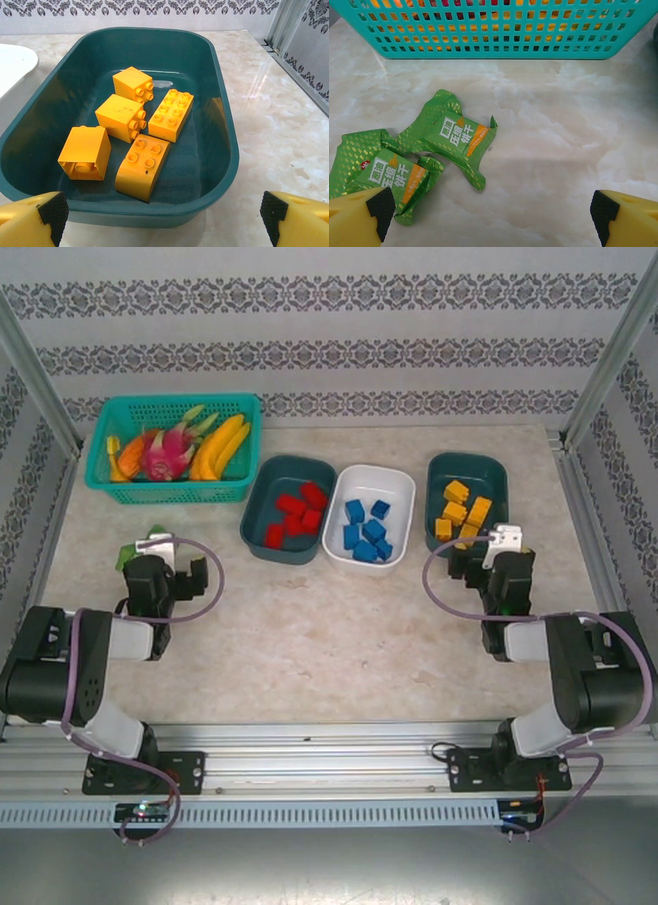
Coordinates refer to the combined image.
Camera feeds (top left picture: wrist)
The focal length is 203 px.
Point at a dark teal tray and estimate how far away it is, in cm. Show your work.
Pixel: (222, 139)
Edge pixels: (7, 127), (234, 127)
Apparent size = 234 − 7 = 227 px
True size ≈ 16.5 cm
Depth = focal length × true size / apparent size = 203 × 16.5 / 227 = 14.8 cm
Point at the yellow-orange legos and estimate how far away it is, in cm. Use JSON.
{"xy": [171, 114], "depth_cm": 22.2}
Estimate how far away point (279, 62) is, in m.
0.413
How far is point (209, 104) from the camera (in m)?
0.208
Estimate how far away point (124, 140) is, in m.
0.218
